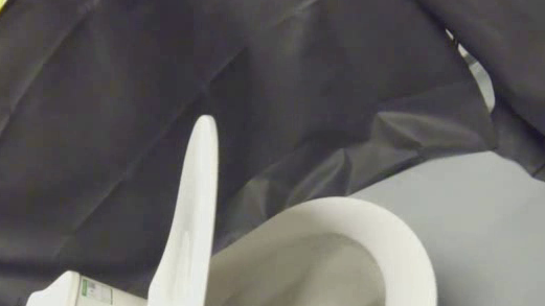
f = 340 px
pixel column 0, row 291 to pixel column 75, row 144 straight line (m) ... 0.810
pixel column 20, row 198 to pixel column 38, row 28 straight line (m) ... 0.601
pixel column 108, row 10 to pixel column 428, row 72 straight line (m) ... 0.827
